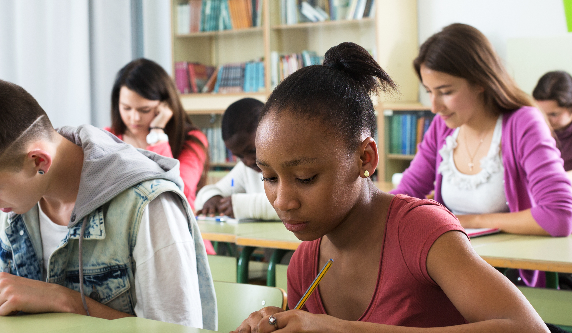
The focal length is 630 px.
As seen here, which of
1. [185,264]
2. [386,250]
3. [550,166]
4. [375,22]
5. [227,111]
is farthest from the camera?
[375,22]

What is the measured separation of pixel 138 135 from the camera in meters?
2.96

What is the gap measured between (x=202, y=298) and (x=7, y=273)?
0.43m

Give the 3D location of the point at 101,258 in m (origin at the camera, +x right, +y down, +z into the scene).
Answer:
(-0.40, 0.20, 1.34)

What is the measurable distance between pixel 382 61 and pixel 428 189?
7.16ft

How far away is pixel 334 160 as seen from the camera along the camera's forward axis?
3.13 ft

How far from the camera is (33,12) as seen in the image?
4.67 meters

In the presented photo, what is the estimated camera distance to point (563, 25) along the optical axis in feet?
15.2

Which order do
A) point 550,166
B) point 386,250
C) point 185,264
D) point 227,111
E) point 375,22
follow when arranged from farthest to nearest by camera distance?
1. point 375,22
2. point 227,111
3. point 550,166
4. point 185,264
5. point 386,250

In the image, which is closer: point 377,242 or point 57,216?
point 377,242

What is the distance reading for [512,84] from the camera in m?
2.21

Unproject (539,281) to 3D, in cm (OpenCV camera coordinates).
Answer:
(83, 38, 209)

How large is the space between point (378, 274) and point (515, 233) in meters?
1.25

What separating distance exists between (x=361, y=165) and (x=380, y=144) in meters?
3.66

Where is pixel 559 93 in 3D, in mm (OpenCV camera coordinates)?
(1607, -429, 3785)

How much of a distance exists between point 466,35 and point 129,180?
129 cm

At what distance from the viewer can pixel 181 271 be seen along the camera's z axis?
1.30 metres

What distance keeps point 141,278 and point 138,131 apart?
1711 mm

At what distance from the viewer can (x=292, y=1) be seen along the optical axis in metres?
4.96

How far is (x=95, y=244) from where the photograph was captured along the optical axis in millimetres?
1345

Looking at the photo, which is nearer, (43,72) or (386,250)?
(386,250)

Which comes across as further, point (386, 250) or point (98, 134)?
point (98, 134)

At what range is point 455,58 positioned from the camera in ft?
6.90
